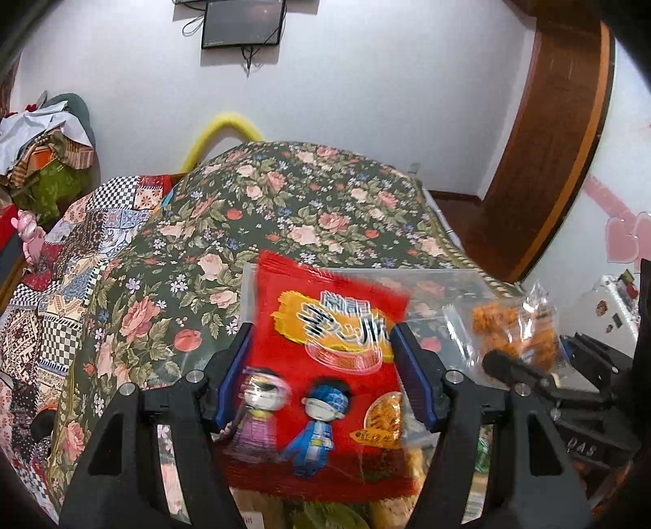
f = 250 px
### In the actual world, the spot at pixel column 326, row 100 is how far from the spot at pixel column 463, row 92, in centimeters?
about 101 cm

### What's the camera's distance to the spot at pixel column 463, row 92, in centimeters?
about 126 cm

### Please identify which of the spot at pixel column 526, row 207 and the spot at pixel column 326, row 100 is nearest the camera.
the spot at pixel column 326, row 100

